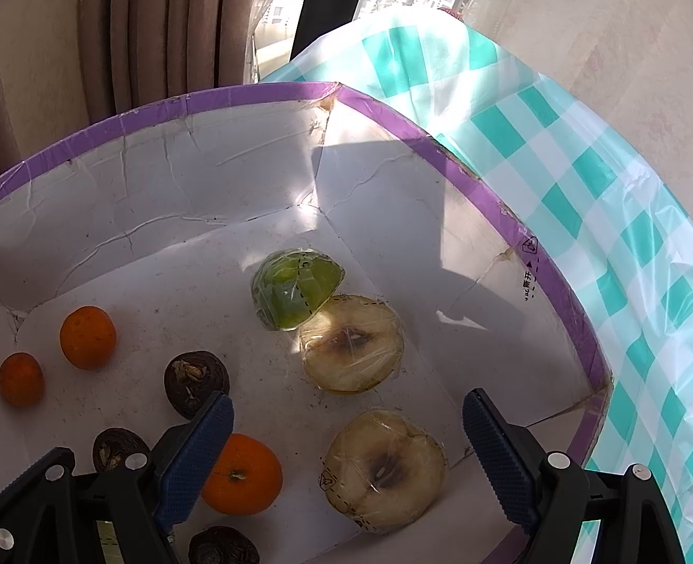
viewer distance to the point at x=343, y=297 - 0.19 m
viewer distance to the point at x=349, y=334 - 0.18 m
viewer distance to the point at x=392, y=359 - 0.18 m
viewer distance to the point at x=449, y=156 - 0.16 m
